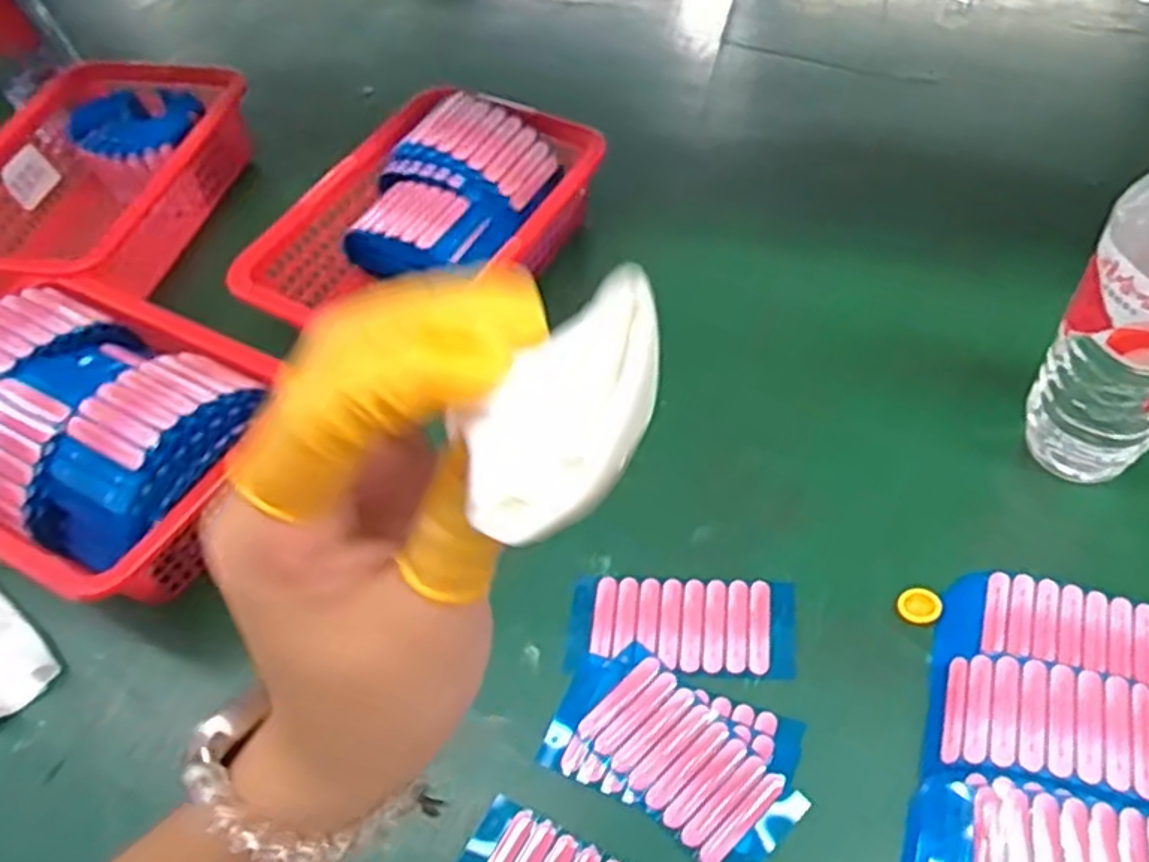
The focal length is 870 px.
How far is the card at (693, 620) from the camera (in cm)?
45.8
